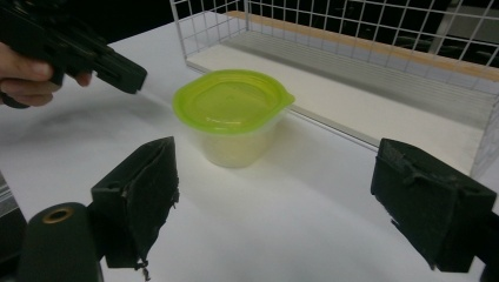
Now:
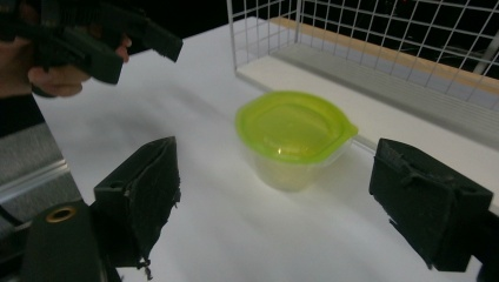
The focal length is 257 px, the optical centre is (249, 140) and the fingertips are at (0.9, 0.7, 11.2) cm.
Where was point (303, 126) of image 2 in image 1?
[243, 101]
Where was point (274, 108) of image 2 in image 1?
[214, 87]
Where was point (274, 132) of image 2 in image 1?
[215, 109]
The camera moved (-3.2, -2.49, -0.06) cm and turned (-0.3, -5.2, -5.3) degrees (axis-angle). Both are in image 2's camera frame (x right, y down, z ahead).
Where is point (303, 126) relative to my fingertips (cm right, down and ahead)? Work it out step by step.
Same point in image 1: (243, 101)
Lens distortion: small
Corrected for the turn = (243, 101) rotated by (0.3, 5.2, 5.3) degrees = (270, 100)
Parallax in x = 270 - 303 = -33 px
Pixels from centre = 270 - 249 = 21 px
Depth = (focal length · move right - pixels from centre · move ahead) / parallax = (257 · (-3.2) - 21 · (-0.06)) / (-33) = (-822.4 - (-1.26)) / (-33) = -821.14 / (-33) = 24.9 cm
Right of the camera = (x - centre x) · depth / focal length = (303 - 249) · 24.9 / 257 = 5.2 cm
Down from the camera = (y - centre y) · depth / focal length = (126 - 140) · 24.9 / 257 = -1.4 cm
From the fingertips = (right, down, depth) - fingertips = (5.2, -1.4, 24.9) - (0.9, 0.7, 11.2) = (4.3, -2.1, 13.7) cm
Between the fingers? no
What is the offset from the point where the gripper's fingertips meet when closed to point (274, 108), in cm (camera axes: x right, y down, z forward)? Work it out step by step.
Same point in image 1: (214, 87)
Lens distortion: small
Corrected for the turn = (214, 87) rotated by (0.3, 5.2, 5.3) degrees = (243, 84)
Parallax in x = 243 - 274 = -31 px
Pixels from centre = 243 - 249 = -6 px
Depth = (focal length · move right - pixels from centre · move ahead) / parallax = (257 · (-3.2) - (-6) · (-0.06)) / (-31) = (-822.4 - 0.36) / (-31) = -822.76 / (-31) = 26.5 cm
Right of the camera = (x - centre x) · depth / focal length = (274 - 249) · 26.5 / 257 = 2.6 cm
Down from the camera = (y - centre y) · depth / focal length = (108 - 140) · 26.5 / 257 = -3.3 cm
From the fingertips = (right, down, depth) - fingertips = (2.6, -3.3, 26.5) - (0.9, 0.7, 11.2) = (1.7, -4.0, 15.3) cm
Between the fingers? no
